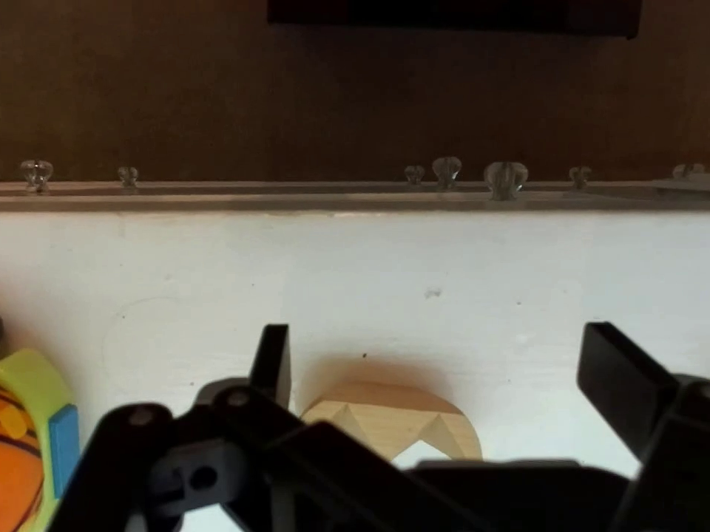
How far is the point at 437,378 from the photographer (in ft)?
0.738

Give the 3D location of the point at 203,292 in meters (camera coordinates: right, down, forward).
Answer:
(-0.061, 0.011, 0.216)

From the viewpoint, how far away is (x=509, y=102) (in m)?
1.027

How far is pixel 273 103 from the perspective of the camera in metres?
1.021

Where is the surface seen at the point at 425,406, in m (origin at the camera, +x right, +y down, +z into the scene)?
(0.027, 0.055, 0.212)

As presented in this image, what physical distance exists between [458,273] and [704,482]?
13.6 centimetres

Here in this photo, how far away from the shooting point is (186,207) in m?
0.214

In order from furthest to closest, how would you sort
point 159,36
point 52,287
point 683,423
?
point 159,36, point 52,287, point 683,423

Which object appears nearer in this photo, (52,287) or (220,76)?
(52,287)

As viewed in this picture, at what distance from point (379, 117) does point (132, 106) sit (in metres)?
0.469

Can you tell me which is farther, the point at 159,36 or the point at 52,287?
the point at 159,36

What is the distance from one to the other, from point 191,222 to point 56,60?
0.996 meters

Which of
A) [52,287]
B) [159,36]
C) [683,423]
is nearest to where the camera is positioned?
[683,423]

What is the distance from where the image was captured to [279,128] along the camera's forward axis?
3.387 ft

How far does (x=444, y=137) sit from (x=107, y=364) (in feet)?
2.986

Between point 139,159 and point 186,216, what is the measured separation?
0.924 meters

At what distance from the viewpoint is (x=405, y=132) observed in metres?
1.037

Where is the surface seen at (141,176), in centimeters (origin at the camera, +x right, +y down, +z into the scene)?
(-41.9, -17.5, 105.1)

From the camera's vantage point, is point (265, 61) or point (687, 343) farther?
point (265, 61)

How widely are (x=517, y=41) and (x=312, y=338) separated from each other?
0.947m

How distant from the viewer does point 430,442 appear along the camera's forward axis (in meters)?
0.219

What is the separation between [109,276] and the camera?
0.214 metres

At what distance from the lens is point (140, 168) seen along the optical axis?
1.048 metres
